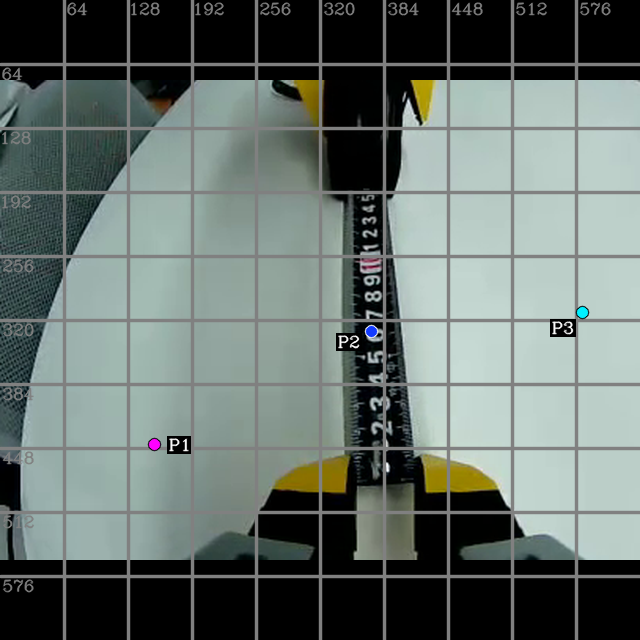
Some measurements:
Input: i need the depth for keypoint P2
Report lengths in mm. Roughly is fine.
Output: 141
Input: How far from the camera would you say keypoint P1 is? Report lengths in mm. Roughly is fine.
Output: 147
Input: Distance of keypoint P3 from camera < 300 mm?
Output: Yes.
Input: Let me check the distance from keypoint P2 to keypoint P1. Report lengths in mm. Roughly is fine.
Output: 123
